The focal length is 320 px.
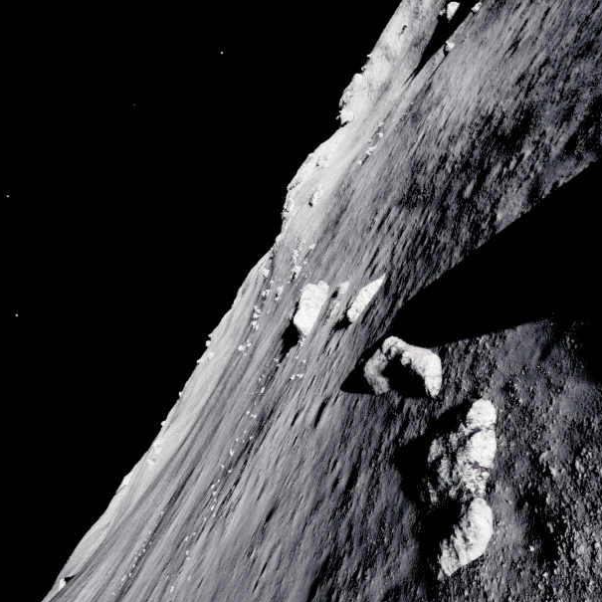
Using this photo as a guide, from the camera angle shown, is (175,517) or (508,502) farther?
(175,517)

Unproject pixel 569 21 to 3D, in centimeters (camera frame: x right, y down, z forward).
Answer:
(1211, -1260, 1449)

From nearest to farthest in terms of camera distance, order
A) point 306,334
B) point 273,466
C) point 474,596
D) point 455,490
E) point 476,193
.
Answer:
point 474,596, point 455,490, point 476,193, point 273,466, point 306,334

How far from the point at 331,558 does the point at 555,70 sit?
18.7m

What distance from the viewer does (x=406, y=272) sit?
15.0m

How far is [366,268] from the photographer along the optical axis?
22350mm

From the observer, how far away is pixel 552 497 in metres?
4.40

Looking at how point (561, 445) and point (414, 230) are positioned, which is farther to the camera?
point (414, 230)

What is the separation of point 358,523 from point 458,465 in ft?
11.9

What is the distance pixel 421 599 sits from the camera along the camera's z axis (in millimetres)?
5343

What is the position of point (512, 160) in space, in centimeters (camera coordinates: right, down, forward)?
(752, -498, 1138)

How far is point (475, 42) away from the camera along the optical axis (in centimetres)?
3525

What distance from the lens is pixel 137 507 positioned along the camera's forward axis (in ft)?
220

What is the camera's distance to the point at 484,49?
29.3 m

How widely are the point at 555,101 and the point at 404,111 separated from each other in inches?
2228

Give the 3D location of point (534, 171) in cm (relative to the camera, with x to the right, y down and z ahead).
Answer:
(696, -385, 956)

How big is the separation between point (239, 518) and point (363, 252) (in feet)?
65.8

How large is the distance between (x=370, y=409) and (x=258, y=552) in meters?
7.39

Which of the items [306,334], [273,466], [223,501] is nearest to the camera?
[273,466]

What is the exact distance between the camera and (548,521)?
4293 millimetres

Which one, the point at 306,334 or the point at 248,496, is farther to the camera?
the point at 306,334

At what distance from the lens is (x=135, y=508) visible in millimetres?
70608

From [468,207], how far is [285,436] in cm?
1407
